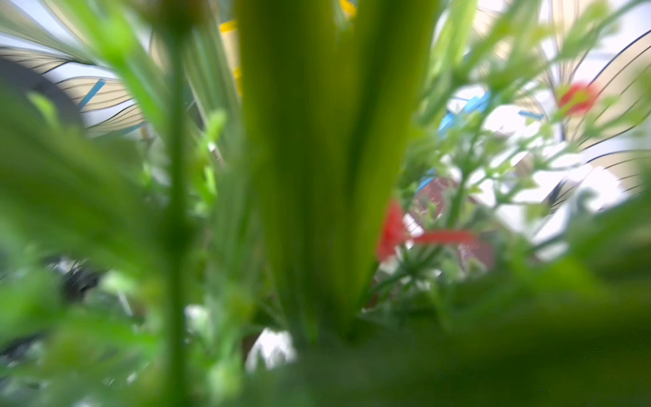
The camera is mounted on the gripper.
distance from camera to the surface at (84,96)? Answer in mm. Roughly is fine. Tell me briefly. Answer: Looks like 416 millimetres.
